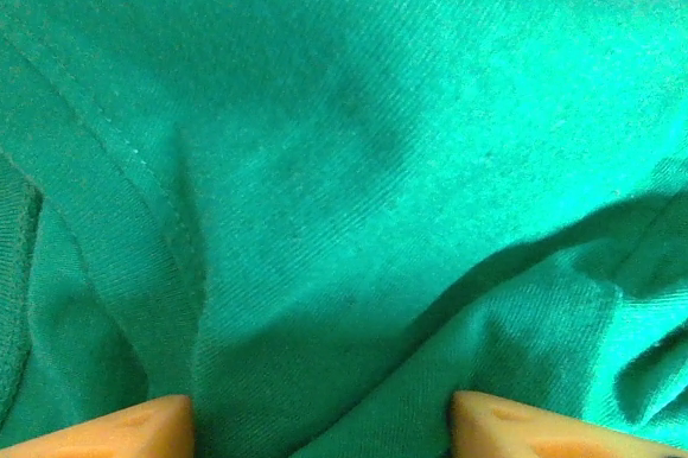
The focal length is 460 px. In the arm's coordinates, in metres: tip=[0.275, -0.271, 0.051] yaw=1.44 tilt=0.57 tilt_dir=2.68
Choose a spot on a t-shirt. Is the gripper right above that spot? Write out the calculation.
T-shirt: pixel (320, 197)
Going straight down, the gripper lands at: (321, 414)
Error right in the picture: about -0.003 m
Error up in the picture: about 0.042 m
Picture right, in the arm's axes = (cos(yaw), sin(yaw)) = (cos(1.44), sin(1.44)) = (0.130, 0.991)
Picture up, in the arm's axes = (-sin(yaw), cos(yaw)) = (-0.991, 0.130)
Move = error right * picture right + error up * picture up = -0.003 * (0.130, 0.991) + 0.042 * (-0.991, 0.130) = (-0.042, 0.002) m
Goal = tip + move = (0.275, -0.271) + (-0.042, 0.002) = (0.233, -0.269) m
Length of the move = sqrt((-0.042)^2 + 0.002^2) = 0.042 m
Lined up (within 0.02 m)? 0.042 >= 0.02, so no
